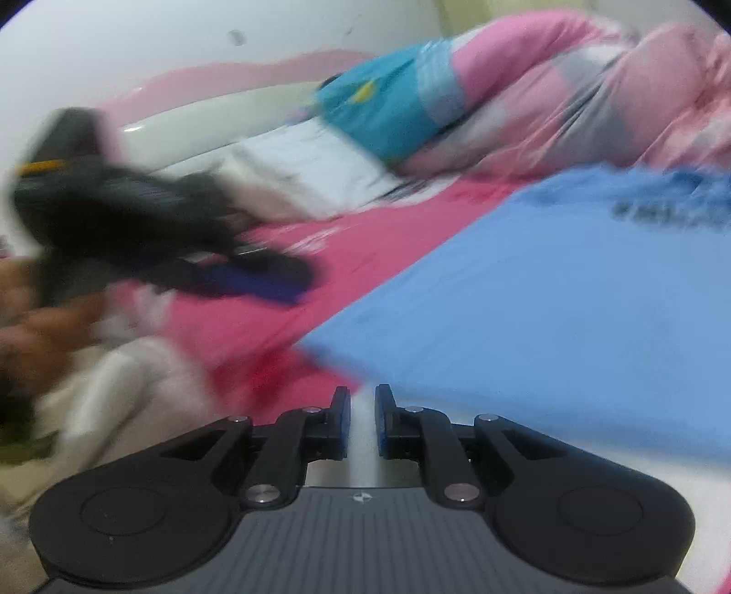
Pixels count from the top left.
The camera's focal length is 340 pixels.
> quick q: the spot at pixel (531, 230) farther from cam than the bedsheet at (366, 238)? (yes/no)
no
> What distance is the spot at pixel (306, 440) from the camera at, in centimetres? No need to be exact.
approx. 9 centimetres
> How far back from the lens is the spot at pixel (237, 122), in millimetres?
approx. 1077 millimetres
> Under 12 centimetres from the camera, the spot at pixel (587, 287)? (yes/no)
no
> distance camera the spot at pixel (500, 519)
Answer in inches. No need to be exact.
approx. 2 inches
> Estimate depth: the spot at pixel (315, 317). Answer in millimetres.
approx. 292 millimetres
